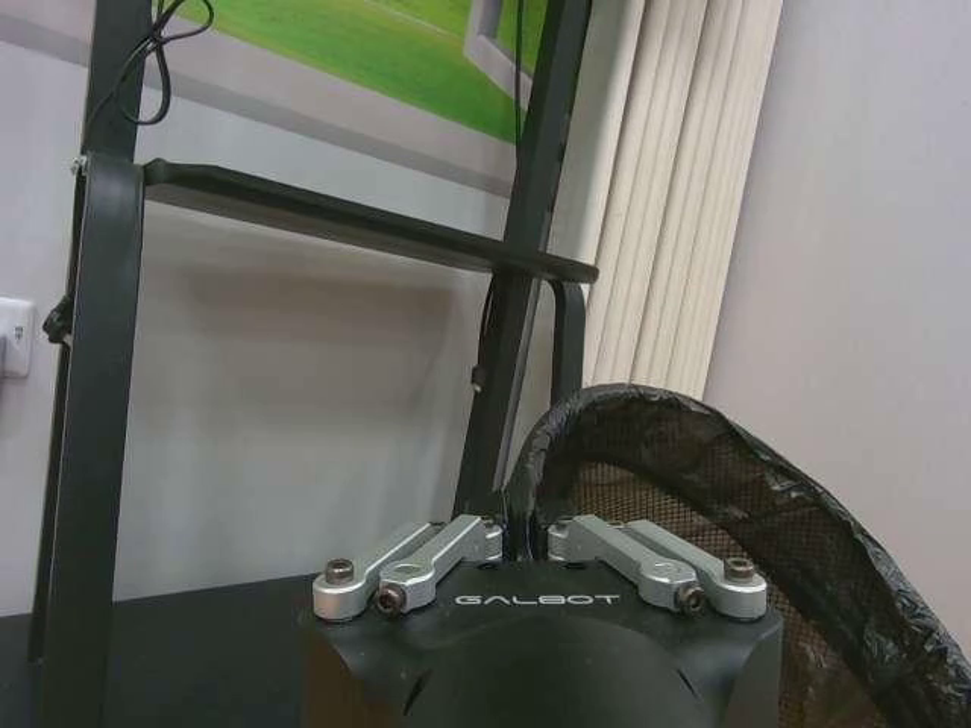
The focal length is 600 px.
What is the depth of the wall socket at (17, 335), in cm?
65.5
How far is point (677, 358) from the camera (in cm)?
105.5
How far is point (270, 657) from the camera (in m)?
0.67
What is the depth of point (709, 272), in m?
1.06
